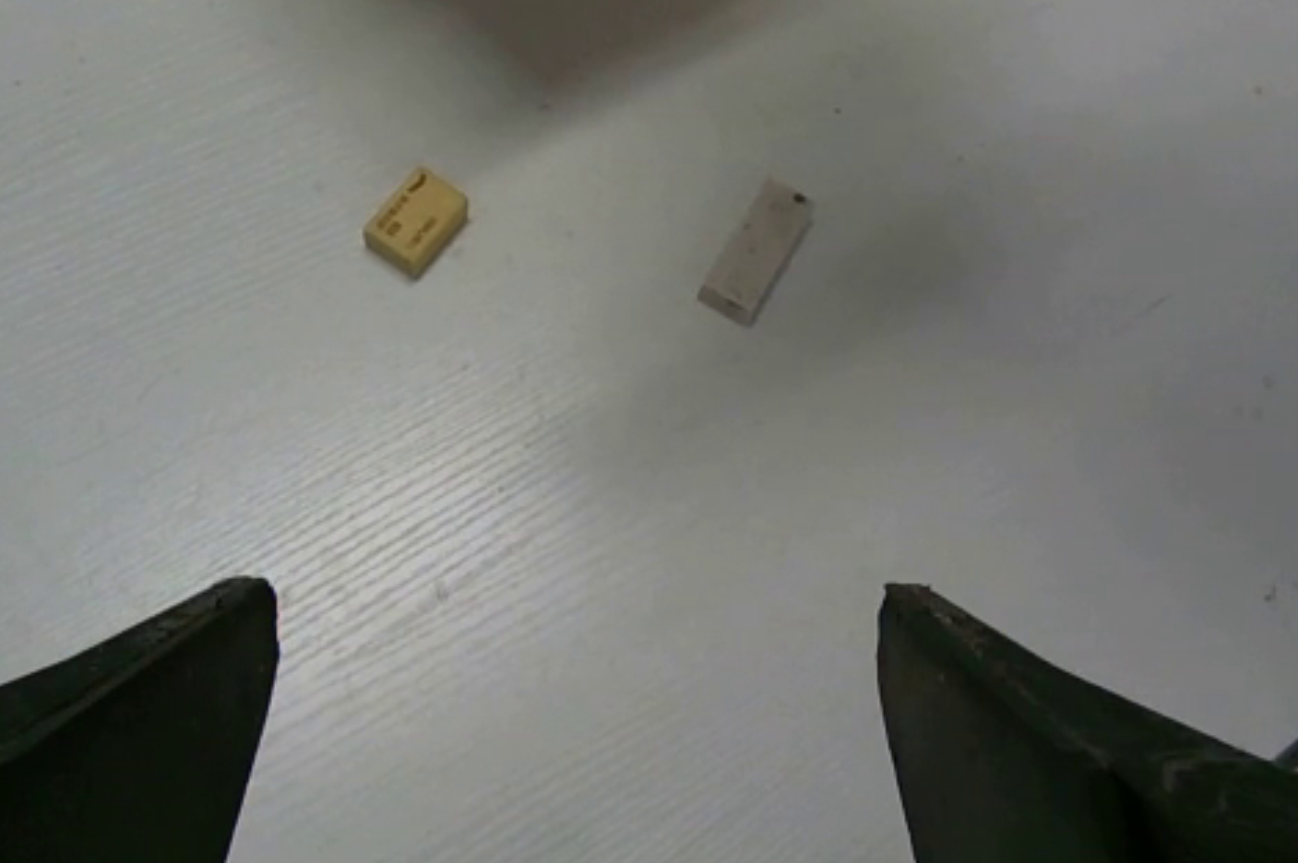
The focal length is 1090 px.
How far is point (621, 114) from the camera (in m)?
0.41
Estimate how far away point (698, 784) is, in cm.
34.4
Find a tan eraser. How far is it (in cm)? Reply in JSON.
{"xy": [424, 211], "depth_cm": 37.6}
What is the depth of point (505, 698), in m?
0.34
